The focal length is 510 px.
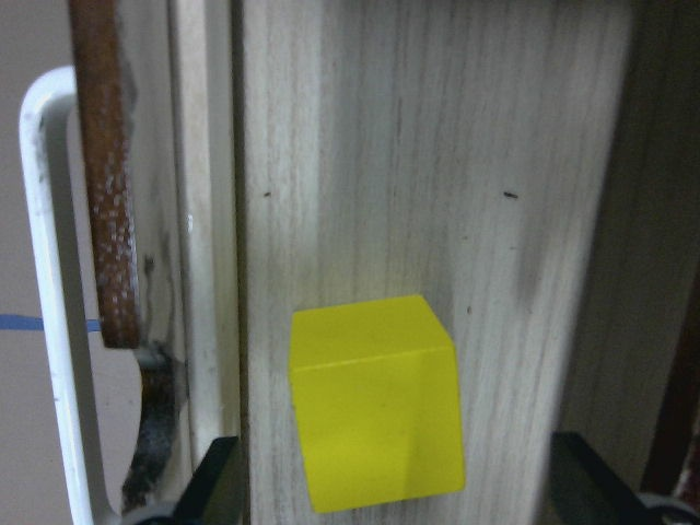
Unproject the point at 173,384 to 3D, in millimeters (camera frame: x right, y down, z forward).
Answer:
(-50, 34, 142)

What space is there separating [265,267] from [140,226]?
0.074 metres

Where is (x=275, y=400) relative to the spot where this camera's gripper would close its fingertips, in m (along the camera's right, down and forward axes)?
(-0.043, -0.004, 0.040)

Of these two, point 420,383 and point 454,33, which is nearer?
point 420,383

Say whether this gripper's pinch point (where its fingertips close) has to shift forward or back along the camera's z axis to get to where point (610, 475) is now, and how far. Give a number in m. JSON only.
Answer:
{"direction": "back", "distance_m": 0.042}

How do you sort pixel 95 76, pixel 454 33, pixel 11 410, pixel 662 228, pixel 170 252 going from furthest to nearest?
pixel 11 410 → pixel 662 228 → pixel 454 33 → pixel 170 252 → pixel 95 76

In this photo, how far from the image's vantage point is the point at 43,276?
0.490ft

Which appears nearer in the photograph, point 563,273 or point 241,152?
point 241,152

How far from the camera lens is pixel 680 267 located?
0.197 m

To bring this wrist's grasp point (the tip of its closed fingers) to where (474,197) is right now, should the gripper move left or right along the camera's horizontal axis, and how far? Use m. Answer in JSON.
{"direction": "right", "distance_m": 0.031}

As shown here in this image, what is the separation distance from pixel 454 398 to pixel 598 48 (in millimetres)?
128

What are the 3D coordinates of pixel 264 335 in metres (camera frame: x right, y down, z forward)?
(-0.034, 0.027, 0.192)

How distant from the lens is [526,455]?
8.50 inches

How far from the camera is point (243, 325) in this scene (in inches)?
7.47

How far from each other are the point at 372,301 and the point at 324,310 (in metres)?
0.018

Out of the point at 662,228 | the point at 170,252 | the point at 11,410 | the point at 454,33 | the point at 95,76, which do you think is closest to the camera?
the point at 95,76

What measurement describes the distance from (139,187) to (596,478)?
0.124 m

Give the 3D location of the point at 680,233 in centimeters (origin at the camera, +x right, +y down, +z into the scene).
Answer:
(12.5, -1.2, 19.3)

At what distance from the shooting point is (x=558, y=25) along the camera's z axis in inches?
6.70

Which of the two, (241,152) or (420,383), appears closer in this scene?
(420,383)

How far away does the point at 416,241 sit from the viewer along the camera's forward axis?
0.187 metres

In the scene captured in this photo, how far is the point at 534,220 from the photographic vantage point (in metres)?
0.188

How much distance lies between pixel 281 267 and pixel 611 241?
12.5 centimetres

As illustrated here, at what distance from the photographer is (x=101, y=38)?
98 millimetres

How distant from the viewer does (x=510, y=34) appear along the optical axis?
170mm

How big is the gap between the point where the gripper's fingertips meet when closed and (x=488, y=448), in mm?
72

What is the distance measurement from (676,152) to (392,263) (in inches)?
4.37
